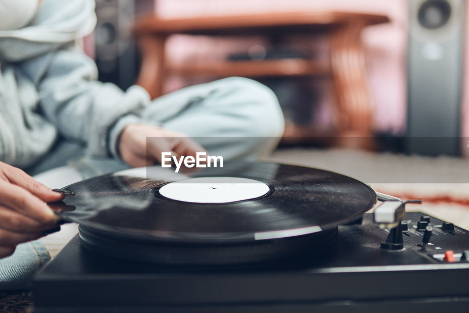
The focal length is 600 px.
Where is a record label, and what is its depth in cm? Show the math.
Location: (214, 190)
Endpoints: (160, 191), (268, 189)
Size in the image = √((268 − 160)² + (191 − 189)²) = 108 px
Actual size ≈ 11.0 cm
Depth = focal length × actual size / size in the image = 600 × 11.0 / 108 = 61.1 cm
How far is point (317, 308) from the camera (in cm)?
50.5
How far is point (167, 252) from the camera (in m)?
0.503
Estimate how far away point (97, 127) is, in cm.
86.4
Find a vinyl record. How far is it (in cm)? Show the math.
Location: (213, 204)
Endpoints: (55, 209), (374, 199)
Size in the image = √((374 − 55)² + (209 − 199)²) = 319 px
Actual size ≈ 30.0 cm
Depth = focal length × actual size / size in the image = 600 × 30.0 / 319 = 56.4 cm
